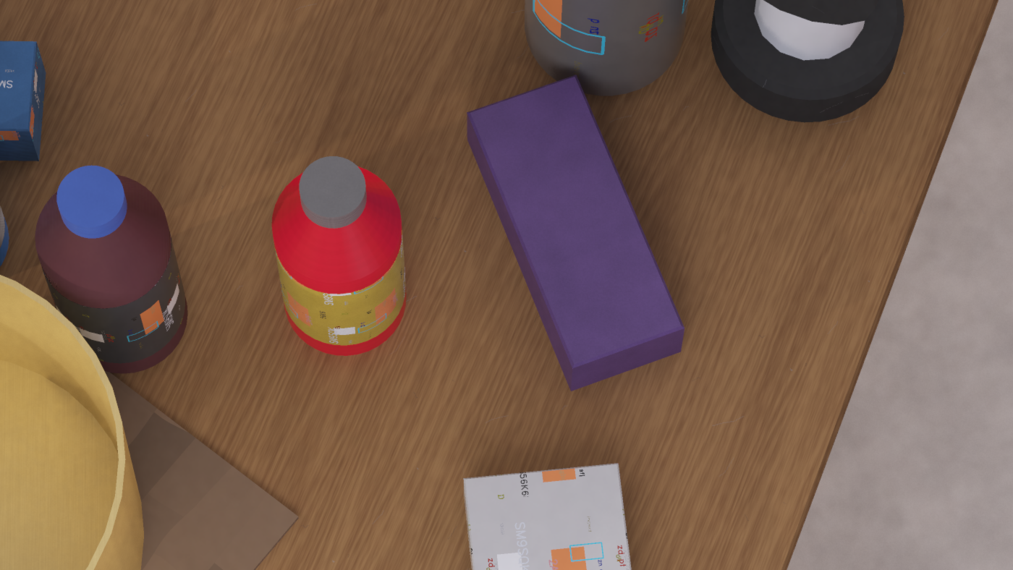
sensor-to-bottle at pixel <113, 268> distance (cm)	148
point <18, 227> camera range (cm)	161
depth reading for the block at pixel <574, 233> (cm)	157
distance from camera to point <742, 27> (cm)	162
